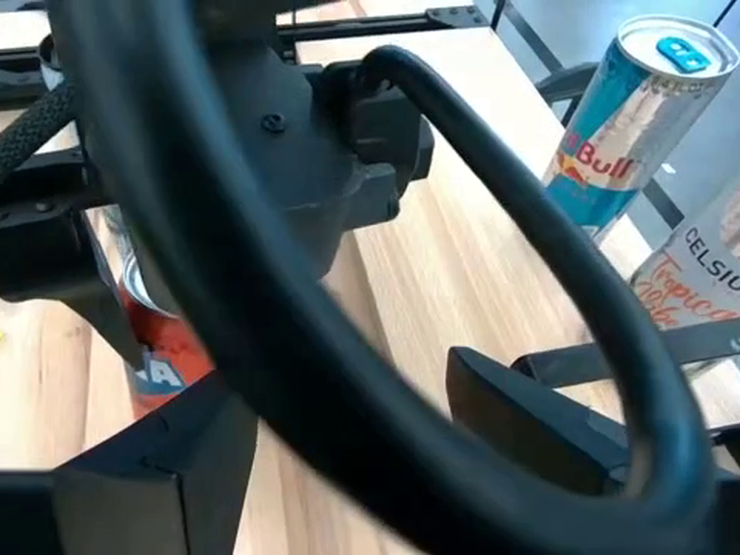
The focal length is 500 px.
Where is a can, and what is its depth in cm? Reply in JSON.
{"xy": [666, 67], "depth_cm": 22.5}
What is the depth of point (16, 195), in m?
0.147
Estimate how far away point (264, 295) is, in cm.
4.3
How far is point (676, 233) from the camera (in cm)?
22.3
